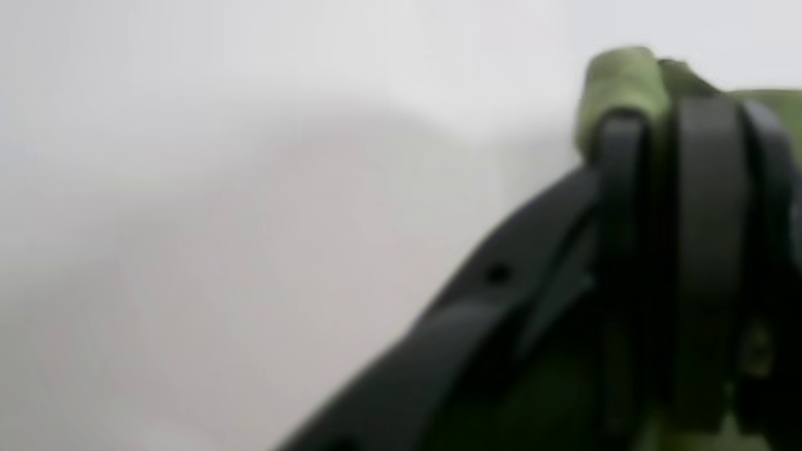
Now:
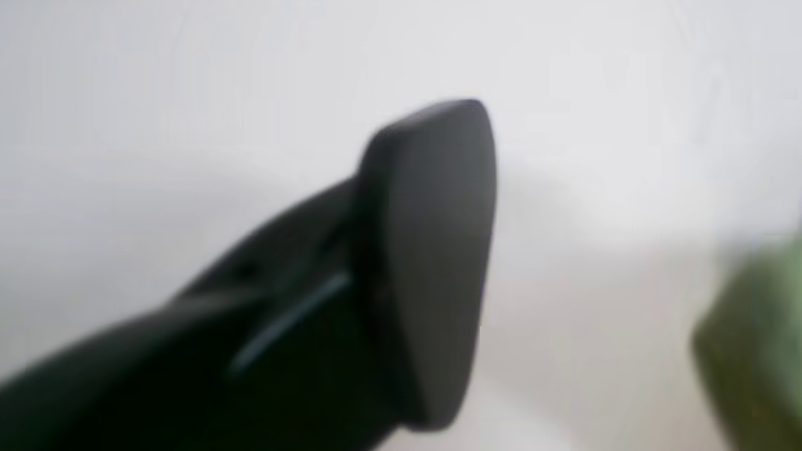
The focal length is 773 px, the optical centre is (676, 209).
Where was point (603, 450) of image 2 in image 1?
out of view
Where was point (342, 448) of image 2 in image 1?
on the gripper
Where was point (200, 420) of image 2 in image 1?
on the gripper
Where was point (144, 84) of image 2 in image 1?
out of view
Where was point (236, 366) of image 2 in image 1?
on the gripper
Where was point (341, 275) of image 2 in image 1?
on the gripper
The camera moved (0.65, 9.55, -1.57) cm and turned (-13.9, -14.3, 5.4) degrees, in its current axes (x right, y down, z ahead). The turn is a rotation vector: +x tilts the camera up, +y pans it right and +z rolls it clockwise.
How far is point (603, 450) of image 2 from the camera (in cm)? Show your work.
Match in image 1: out of view, so can't triangulate
Estimated depth ≈ 18.3 cm
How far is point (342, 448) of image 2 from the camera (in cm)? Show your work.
Match in image 1: it moves with the camera, so can't triangulate
Estimated depth ≈ 8.4 cm
